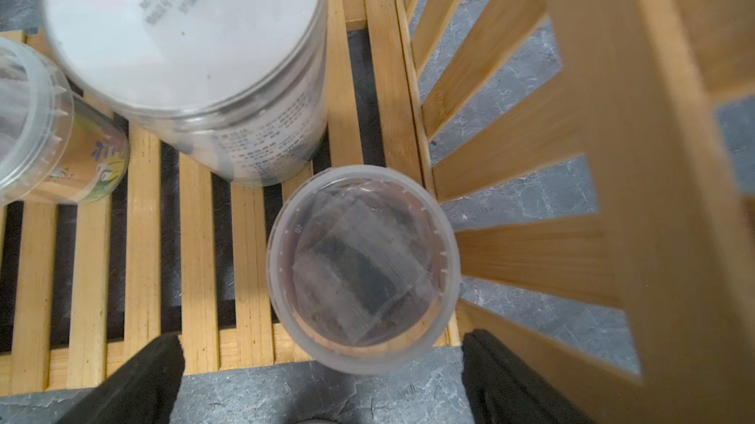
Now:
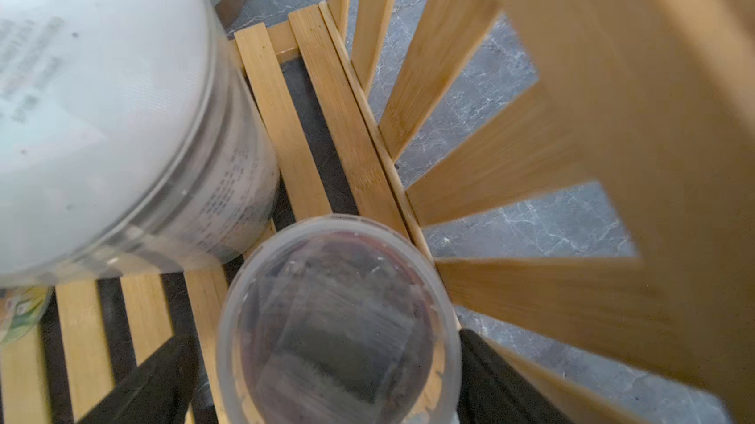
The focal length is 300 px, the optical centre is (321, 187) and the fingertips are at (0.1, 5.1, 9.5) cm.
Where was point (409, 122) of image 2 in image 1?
[451, 102]
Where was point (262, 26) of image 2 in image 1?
out of view
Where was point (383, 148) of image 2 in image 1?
[421, 125]
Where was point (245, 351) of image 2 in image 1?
[293, 238]
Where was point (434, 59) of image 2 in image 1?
[485, 48]
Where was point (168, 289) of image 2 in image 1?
[216, 197]
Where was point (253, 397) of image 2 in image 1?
[288, 272]
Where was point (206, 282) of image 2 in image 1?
[247, 198]
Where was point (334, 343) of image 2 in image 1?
[359, 261]
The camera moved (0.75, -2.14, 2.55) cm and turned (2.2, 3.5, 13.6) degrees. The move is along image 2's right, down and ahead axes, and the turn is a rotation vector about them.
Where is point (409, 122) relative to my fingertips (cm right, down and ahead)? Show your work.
In image 1: (451, 102)
Lens distortion: small
Without the rotation = (451, 102) rotated by (-2.2, -3.5, -13.6) degrees = (407, 91)
Parallax in y = 91 - 122 = -31 px
Pixels from centre = 91 - 187 = -96 px
Depth = (focal length × move down - pixels from centre × move ahead) / parallax = (300 × (-2.14) - (-96) × 2.55) / (-31) = (-642 - (-244.8)) / (-31) = -397.2 / (-31) = 12.8 cm
Right of the camera ≈ 3.8 cm
Down from the camera ≈ -2.6 cm
From the fingertips = (right, down, depth) - fingertips = (3.8, -2.6, 12.8) - (0.1, 5.1, 9.5) = (3.7, -7.7, 3.3) cm
Between the fingers? no
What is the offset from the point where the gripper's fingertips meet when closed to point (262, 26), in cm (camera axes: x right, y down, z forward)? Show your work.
In image 1: out of view, so can't triangulate
Estimated depth ≈ 18.8 cm
Right of the camera ≈ -3.7 cm
Down from the camera ≈ -9.5 cm
From the fingertips = (right, down, depth) - fingertips = (-3.7, -9.5, 18.8) - (0.1, 5.1, 9.5) = (-3.8, -14.6, 9.3) cm
Between the fingers? no
